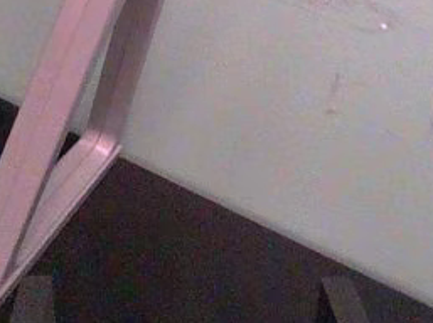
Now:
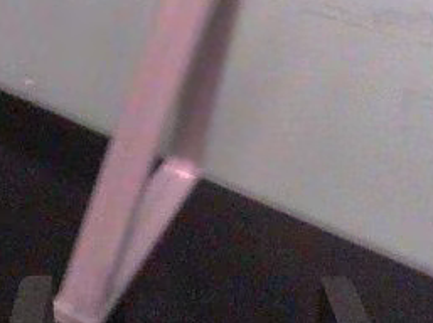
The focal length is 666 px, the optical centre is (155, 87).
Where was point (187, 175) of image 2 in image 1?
[104, 151]
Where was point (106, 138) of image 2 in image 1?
[17, 107]
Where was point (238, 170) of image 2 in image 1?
[157, 151]
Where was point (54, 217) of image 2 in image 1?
out of view
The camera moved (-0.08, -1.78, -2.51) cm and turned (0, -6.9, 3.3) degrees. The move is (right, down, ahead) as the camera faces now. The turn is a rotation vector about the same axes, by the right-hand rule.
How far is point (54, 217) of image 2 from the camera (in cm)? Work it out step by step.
Same point in image 1: out of view, so can't triangulate
Depth ≈ 39.8 cm
